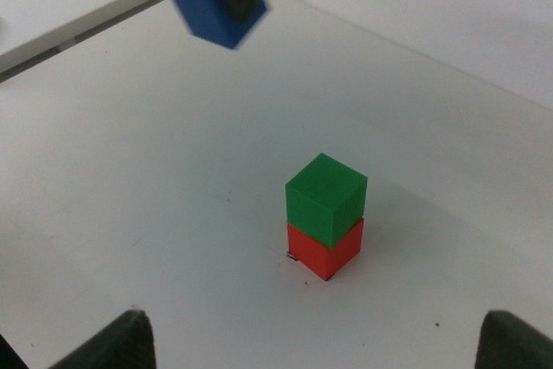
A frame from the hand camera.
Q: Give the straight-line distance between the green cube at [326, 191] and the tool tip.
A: About 12.3 inches.
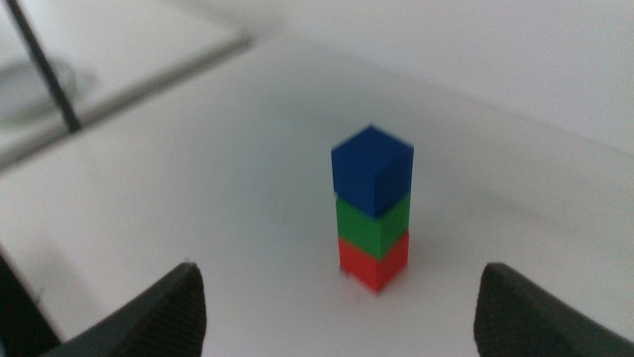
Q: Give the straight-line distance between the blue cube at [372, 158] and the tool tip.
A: About 9.8 inches.
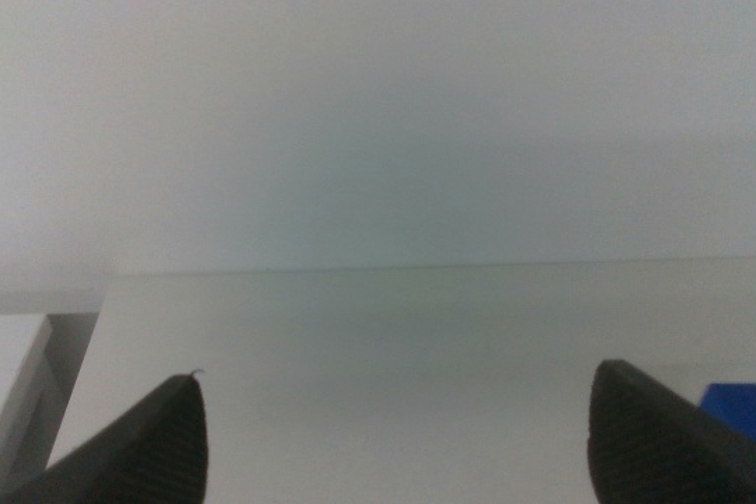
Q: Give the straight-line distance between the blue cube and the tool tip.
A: About 15.7 inches.
